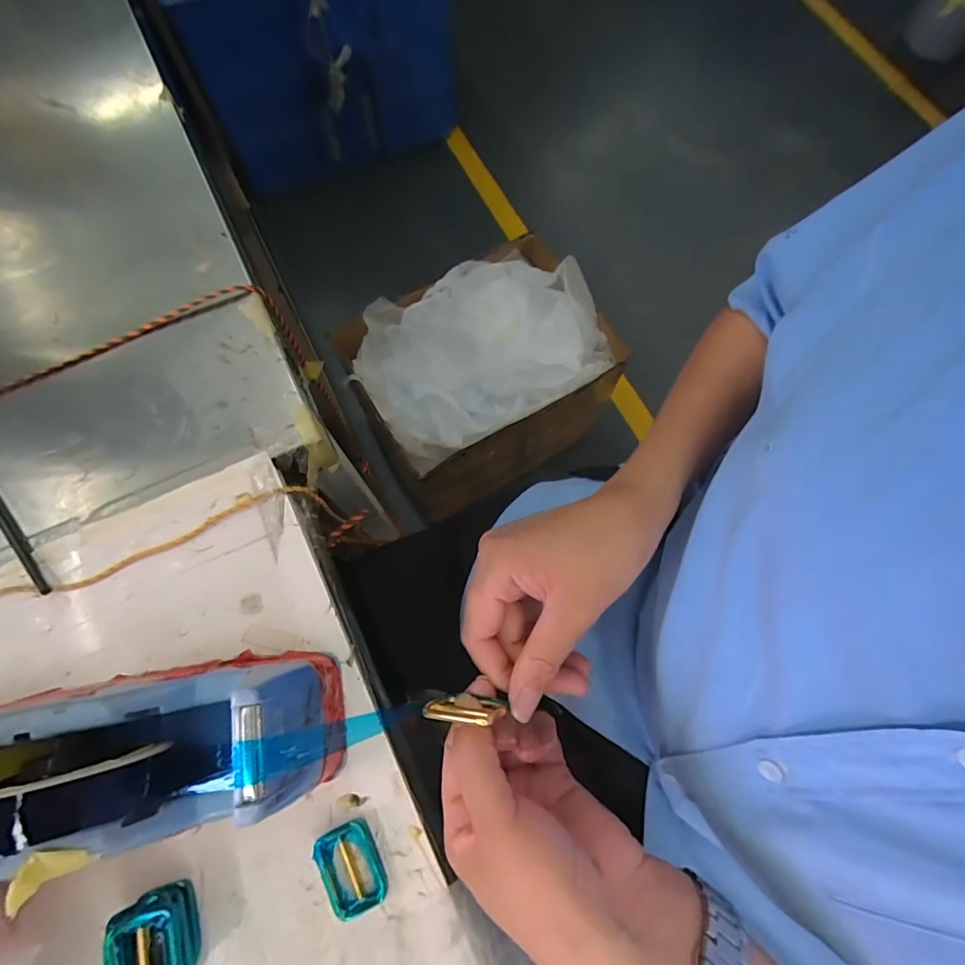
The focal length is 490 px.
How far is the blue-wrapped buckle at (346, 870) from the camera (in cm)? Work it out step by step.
Opposite edges: (335, 827), (367, 911)
True size ~ 5.2 cm
Apparent size = sqrt((367 - 335)**2 + (911 - 827)**2) = 90 px
Depth = focal length * true size / apparent size = 490 * 5.2 / 90 = 28.3 cm
